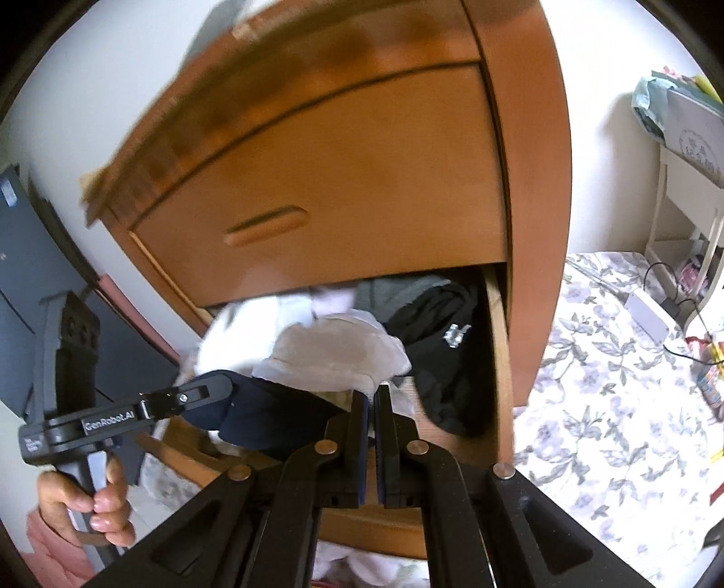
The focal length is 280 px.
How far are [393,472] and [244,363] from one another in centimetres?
24.6

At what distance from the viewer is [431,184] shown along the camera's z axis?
0.16m

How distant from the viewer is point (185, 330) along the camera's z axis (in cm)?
129.7

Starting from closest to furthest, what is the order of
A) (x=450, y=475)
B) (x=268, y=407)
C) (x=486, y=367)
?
(x=450, y=475) → (x=268, y=407) → (x=486, y=367)

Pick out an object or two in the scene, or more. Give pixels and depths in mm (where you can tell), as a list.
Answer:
- floral bedspread (602, 407)
- white side table (683, 181)
- open drawer (497, 362): 186 mm
- white mesh cloth (340, 353)

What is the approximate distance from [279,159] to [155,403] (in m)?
0.18

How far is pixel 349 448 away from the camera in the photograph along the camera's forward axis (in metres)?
0.08

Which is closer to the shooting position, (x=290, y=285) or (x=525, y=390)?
(x=290, y=285)

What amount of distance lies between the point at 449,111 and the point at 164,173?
9.06 inches

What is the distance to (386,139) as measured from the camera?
14.2 centimetres

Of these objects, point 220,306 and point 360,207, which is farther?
point 220,306

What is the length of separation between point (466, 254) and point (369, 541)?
20.0cm

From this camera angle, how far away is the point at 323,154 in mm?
156

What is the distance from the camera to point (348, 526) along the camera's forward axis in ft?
0.38

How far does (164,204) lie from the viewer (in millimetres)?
200

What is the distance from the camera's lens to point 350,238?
0.684ft

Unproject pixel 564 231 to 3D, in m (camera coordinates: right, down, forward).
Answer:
(0.137, -0.060, 0.151)

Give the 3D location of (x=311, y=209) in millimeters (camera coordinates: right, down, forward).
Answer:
(-41, -81, 193)
